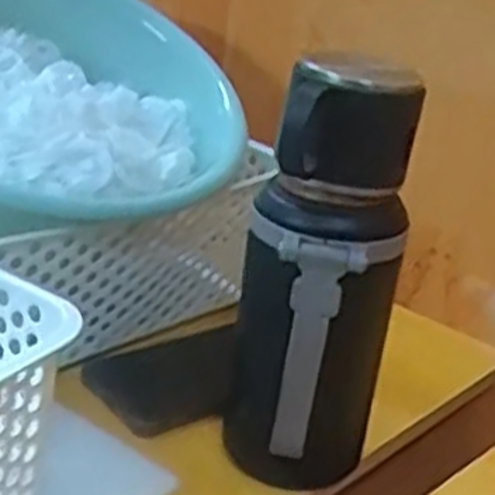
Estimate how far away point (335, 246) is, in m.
0.471
